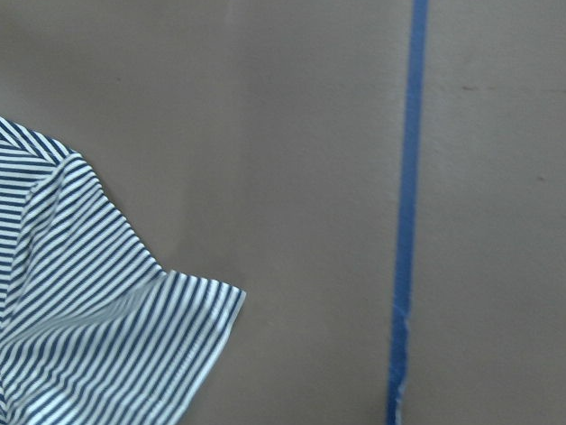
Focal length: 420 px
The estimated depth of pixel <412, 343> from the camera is 237 millimetres.
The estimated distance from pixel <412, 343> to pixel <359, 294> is 40 millimetres.
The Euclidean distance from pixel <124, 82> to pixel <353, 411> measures 275 millimetres.
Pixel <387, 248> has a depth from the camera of 252 millimetres.
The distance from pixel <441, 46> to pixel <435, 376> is 209 millimetres.
